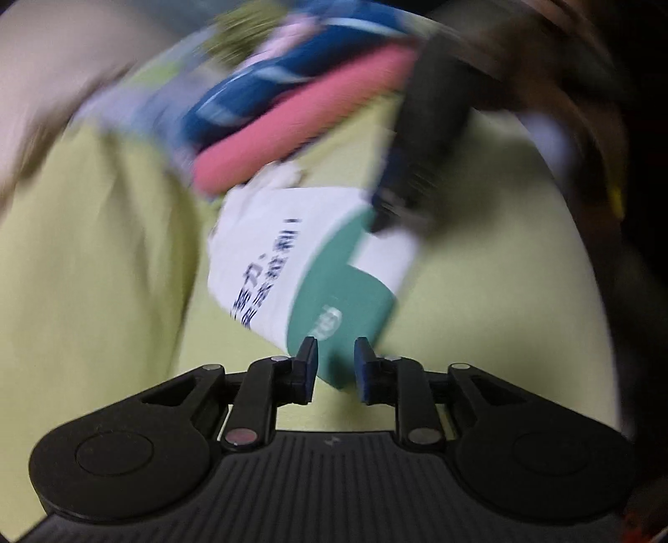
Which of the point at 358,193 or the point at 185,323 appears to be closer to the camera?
the point at 358,193

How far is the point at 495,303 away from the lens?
0.174m

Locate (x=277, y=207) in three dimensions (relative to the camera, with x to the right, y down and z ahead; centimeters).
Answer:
(-7.0, -8.5, 35.3)

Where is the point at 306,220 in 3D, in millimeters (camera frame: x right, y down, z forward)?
(-33, -63, 322)

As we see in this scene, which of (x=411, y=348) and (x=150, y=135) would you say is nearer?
(x=411, y=348)

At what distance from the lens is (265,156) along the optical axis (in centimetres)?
50.9

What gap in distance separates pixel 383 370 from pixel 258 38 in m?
0.939

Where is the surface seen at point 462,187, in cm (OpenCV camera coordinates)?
(10.1, -7.6, 23.3)

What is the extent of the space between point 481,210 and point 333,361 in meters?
0.154

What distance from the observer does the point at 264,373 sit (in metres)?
0.097

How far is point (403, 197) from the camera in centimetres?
15.7

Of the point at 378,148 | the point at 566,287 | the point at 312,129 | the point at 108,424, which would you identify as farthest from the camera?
the point at 312,129

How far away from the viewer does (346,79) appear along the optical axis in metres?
0.387

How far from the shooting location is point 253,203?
37.3cm

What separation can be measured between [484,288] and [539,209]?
0.076m

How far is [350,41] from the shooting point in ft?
1.105

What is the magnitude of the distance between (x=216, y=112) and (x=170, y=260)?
291mm

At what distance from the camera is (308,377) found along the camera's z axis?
113mm

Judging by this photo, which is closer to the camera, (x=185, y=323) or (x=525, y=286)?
(x=525, y=286)

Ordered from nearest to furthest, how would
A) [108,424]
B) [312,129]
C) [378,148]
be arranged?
[108,424] < [378,148] < [312,129]

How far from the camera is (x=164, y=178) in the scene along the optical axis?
54.7cm

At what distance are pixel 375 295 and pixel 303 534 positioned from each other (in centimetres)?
18.5

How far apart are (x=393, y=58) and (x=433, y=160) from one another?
0.340m
